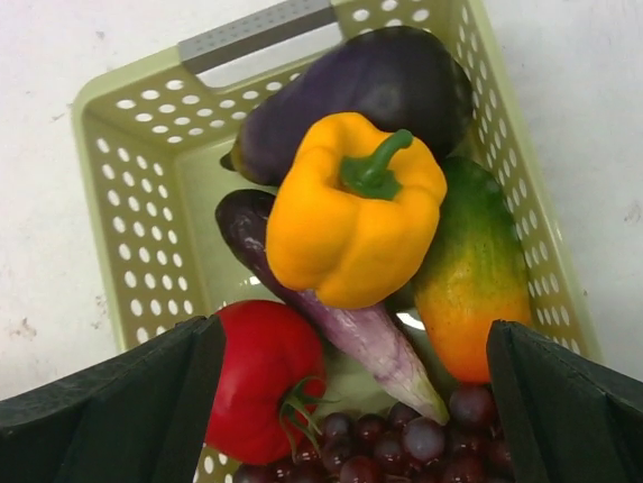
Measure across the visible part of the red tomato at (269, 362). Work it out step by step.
True size ≈ 7.9 cm
Edge pixels: (260, 464), (275, 302)
Size in pixels = √((275 - 260)² + (464 - 302)²) = 163 px
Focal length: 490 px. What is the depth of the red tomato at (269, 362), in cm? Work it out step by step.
Distance = focal length · true size / size in pixels = 490 · 7.9 / 163 = 23.7 cm
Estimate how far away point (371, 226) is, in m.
0.186
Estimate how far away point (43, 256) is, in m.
0.339
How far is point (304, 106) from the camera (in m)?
0.243
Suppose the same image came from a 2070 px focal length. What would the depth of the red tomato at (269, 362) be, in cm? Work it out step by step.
Distance = focal length · true size / size in pixels = 2070 · 7.9 / 163 = 100.3 cm
